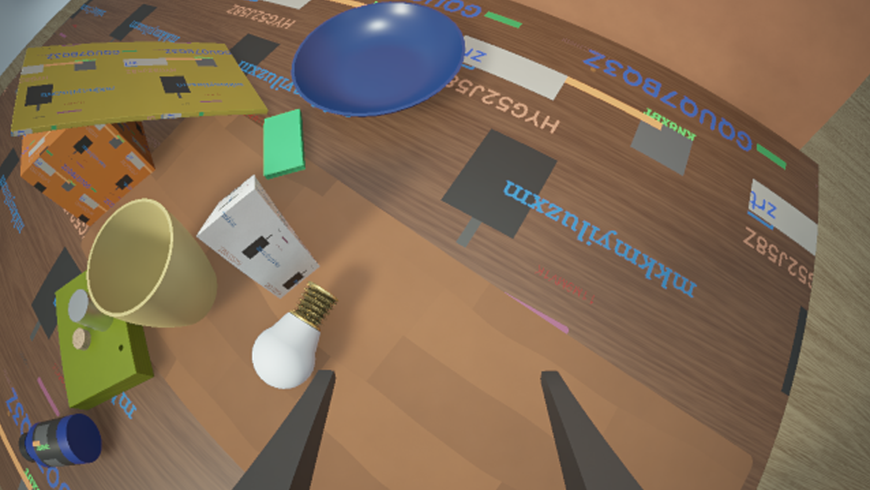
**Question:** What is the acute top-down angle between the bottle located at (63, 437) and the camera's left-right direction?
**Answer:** Approx. 19 deg

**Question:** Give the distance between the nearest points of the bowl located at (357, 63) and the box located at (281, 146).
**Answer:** Approx. 0.018 meters

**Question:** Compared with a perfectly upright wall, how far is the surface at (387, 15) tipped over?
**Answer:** Approx. 44 deg

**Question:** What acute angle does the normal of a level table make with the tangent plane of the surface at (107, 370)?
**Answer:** Approx. 90 deg

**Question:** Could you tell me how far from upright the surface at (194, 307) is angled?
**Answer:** Approx. 12 deg

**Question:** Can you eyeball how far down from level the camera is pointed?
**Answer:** Approx. 67 deg

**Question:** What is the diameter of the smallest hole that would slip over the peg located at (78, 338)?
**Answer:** Approx. 0.018 meters

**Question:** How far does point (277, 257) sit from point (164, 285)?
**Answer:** Approx. 0.079 meters

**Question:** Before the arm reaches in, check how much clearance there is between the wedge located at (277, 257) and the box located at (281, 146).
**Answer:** Approx. 0.007 meters

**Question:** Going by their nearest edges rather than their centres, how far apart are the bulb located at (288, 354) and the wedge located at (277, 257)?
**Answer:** Approx. 0.016 meters

